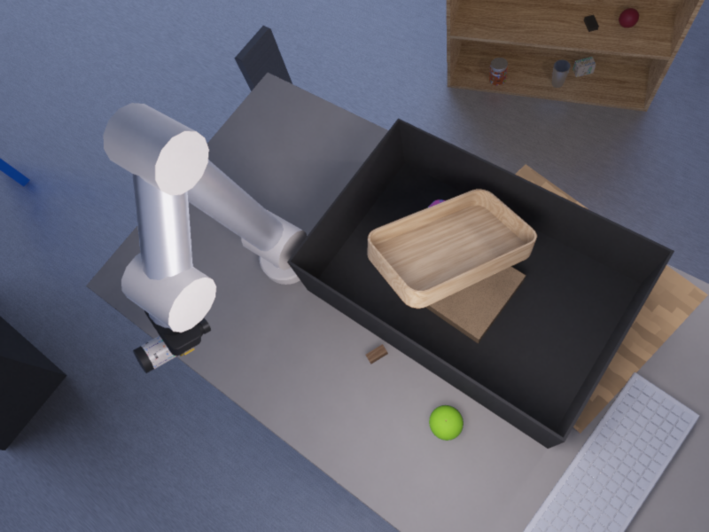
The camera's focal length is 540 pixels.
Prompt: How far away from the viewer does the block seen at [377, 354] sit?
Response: approximately 44.8 in

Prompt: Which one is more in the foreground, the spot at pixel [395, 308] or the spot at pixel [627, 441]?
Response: the spot at pixel [627, 441]

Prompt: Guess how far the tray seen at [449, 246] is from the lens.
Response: approximately 41.5 in

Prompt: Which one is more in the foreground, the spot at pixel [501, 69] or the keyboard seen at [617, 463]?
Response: the keyboard seen at [617, 463]

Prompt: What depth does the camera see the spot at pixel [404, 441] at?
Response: approximately 42.7 in

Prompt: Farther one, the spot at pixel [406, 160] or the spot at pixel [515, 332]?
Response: the spot at pixel [406, 160]

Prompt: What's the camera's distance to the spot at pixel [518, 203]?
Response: approximately 45.4 in

